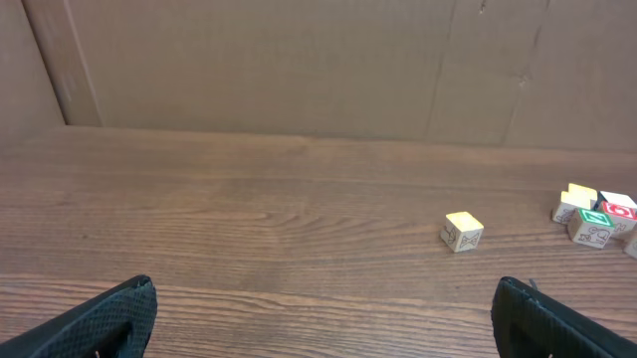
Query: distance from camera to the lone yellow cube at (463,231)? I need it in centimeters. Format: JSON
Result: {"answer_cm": 33.1}
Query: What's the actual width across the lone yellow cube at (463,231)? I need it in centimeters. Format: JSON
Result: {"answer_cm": 3.8}
